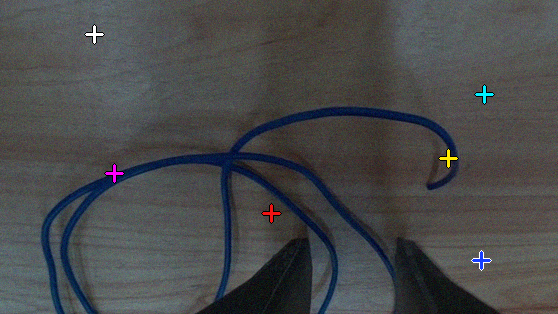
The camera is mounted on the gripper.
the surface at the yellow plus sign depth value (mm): 136
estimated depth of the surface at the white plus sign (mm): 121
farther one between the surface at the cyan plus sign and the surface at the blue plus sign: surface at the blue plus sign
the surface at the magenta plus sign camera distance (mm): 138
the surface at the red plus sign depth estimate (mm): 145
